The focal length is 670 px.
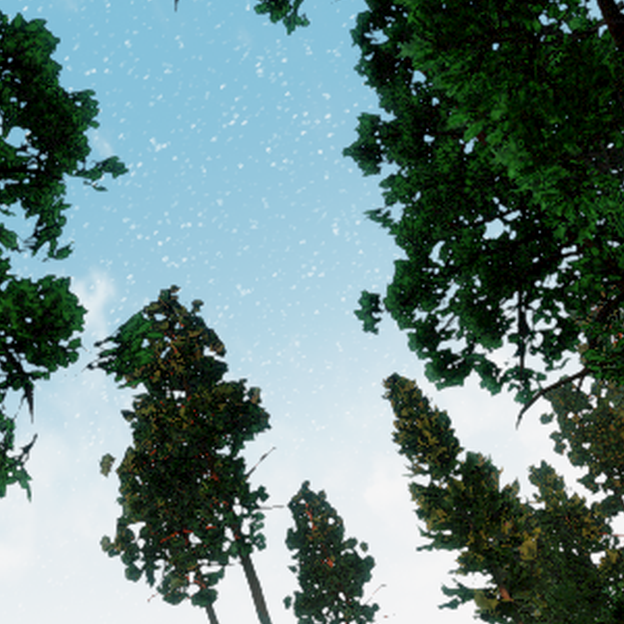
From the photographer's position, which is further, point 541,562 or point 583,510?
point 541,562

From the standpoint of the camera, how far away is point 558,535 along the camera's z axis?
64.4 metres

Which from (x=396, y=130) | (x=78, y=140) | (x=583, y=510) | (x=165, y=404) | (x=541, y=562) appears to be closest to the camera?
(x=78, y=140)

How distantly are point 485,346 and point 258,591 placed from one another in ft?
73.8

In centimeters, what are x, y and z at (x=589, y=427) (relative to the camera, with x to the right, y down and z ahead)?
(2558, 1147, 6546)

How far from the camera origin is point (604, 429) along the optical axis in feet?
209

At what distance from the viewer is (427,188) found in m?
16.3

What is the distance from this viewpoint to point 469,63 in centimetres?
691

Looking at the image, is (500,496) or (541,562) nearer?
(500,496)

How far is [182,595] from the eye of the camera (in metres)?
42.4

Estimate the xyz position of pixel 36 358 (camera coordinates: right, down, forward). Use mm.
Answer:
(-3452, 597, 7953)

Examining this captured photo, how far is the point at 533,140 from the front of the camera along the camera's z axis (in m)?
4.62

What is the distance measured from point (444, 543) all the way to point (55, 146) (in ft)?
146

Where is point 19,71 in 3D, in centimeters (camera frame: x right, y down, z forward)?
(-438, -346, 1016)

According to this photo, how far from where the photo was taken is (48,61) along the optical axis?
34.7 feet

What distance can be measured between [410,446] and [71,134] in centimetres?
4574

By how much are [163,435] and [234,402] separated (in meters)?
5.90

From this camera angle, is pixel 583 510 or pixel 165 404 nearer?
pixel 165 404

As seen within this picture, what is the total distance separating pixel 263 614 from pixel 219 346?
17143mm

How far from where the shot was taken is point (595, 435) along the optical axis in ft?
212

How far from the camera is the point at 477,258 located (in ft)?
56.4

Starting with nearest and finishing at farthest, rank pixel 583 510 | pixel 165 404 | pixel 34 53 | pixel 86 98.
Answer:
pixel 34 53 → pixel 86 98 → pixel 165 404 → pixel 583 510

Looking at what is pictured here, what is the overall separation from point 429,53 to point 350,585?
175ft
